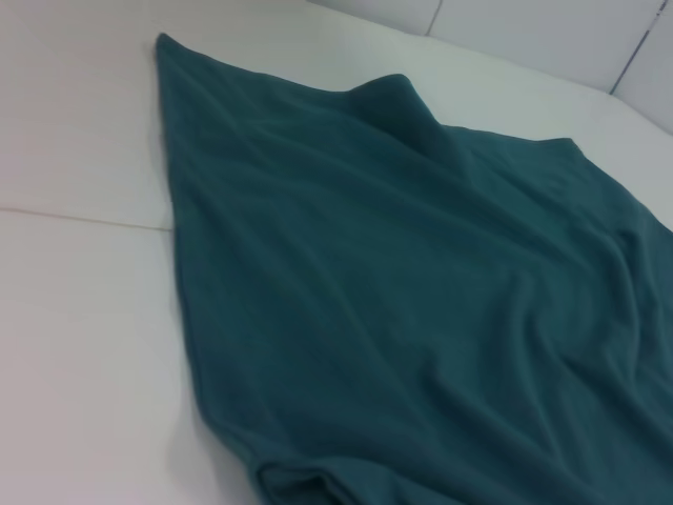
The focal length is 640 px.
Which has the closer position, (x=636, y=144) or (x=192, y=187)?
(x=192, y=187)

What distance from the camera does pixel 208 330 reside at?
0.276 meters

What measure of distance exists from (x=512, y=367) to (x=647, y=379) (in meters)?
0.099

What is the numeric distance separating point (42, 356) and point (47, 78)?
0.811 ft

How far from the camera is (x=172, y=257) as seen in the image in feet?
1.031

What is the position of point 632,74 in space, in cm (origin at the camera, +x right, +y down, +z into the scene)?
(50.6, -30.6, 108.1)

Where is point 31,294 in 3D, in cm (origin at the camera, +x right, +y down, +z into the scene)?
(-12.1, 1.5, 26.1)

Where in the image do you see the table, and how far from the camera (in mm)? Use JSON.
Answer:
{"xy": [73, 316], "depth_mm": 260}

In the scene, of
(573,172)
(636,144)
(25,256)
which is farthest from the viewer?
(636,144)

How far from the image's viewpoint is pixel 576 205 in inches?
22.07

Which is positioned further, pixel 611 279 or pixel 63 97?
pixel 611 279

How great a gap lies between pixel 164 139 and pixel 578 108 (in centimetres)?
70.2

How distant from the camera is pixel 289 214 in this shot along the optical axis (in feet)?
1.237

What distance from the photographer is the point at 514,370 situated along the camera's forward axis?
1.077 feet

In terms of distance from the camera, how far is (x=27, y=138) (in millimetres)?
353

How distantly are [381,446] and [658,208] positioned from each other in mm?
561

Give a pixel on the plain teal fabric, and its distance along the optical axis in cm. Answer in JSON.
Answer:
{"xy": [421, 316], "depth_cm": 34.4}

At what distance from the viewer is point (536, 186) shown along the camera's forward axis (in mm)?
556

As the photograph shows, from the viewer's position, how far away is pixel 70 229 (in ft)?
0.996
